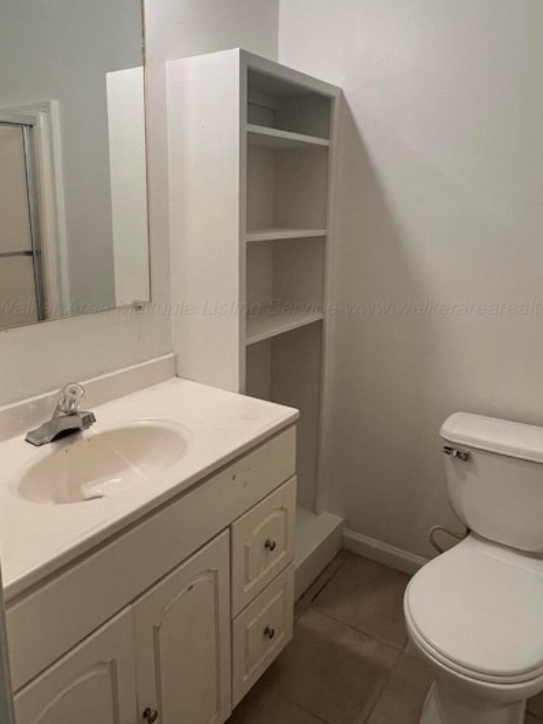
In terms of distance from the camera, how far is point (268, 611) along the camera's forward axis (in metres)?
1.53

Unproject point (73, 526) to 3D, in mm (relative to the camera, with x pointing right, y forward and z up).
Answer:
(-342, 951, -278)

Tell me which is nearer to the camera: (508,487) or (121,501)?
(121,501)

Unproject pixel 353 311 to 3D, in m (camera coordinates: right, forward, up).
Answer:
(0.31, 2.00, 0.20)

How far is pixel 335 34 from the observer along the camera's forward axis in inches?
69.3

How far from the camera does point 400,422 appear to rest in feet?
6.58

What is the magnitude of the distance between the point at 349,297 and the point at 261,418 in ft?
2.52

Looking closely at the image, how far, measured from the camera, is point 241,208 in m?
1.46

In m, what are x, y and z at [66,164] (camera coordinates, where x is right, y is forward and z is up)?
(-0.51, 1.28, 0.49)

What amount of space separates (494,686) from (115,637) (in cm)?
82

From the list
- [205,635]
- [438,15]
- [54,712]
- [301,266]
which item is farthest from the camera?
[301,266]

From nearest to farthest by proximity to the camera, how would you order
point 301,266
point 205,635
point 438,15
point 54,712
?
point 54,712
point 205,635
point 438,15
point 301,266

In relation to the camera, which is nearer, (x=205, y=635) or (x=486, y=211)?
(x=205, y=635)

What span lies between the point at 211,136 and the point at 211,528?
3.37 ft

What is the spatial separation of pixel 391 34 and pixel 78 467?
5.34ft

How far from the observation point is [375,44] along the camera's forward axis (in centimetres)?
170

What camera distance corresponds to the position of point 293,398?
2175mm

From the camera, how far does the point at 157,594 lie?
1.11 meters

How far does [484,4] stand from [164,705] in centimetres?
201

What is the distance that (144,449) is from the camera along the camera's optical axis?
4.62 ft

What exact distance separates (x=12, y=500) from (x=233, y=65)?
117 centimetres

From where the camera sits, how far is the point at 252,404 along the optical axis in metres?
1.50

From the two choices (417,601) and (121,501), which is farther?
(417,601)
